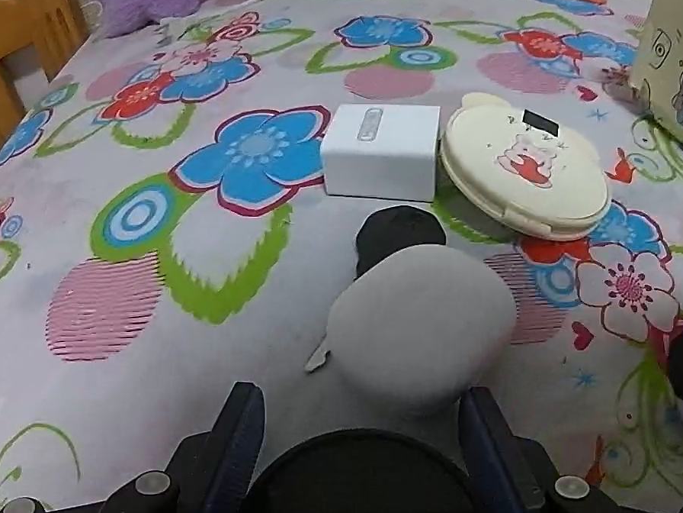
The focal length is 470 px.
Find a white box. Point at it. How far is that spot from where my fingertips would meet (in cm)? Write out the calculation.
Where the fingertips would meet: at (356, 395), depth ≈ 13.1 cm
White box: at (383, 153), depth ≈ 17.5 cm
Ahead = object depth - fingertip depth = 17.5 - 13.1 = 4.4 cm
Right of the fingertips ≈ 1.0 cm
Down from the fingertips ≈ -8.1 cm
Straight-line distance = sqrt(ahead^2 + right^2 + down^2) = sqrt(4.4^2 + 1.0^2 + (-8.1)^2) = 9.3 cm
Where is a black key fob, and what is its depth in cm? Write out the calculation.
Position in the image: (402, 233)
Edges: (356, 249), (436, 218)
Span in the image = sqrt((436 - 356)^2 + (249 - 218)^2) = 86 px
True span ≈ 3.2 cm
Distance from the camera = focal length * true span / span in the image = 470 * 3.2 / 86 = 17.5 cm
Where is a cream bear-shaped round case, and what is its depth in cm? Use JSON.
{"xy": [528, 183], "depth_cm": 16.2}
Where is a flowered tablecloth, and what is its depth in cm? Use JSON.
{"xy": [216, 351], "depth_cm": 14.7}
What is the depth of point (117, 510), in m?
0.064
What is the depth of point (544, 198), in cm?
15.8
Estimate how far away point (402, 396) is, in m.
0.115
